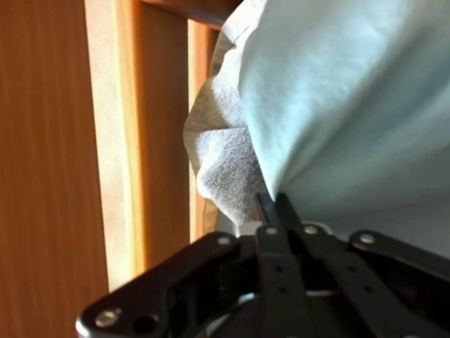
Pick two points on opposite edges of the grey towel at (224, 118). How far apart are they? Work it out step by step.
Real size ≈ 20.3 cm
Endpoints: (224, 213), (225, 23)
Apparent size = √((225 - 224)² + (213 - 23)²) = 190 px
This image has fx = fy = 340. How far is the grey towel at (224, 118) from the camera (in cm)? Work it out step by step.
Depth = focal length · real size / apparent size = 340 · 20.3 / 190 = 36.3 cm
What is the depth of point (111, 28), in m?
0.354
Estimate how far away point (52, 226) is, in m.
0.266
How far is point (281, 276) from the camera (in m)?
0.094
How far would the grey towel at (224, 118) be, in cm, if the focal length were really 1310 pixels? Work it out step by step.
Depth = focal length · real size / apparent size = 1310 · 20.3 / 190 = 140.0 cm
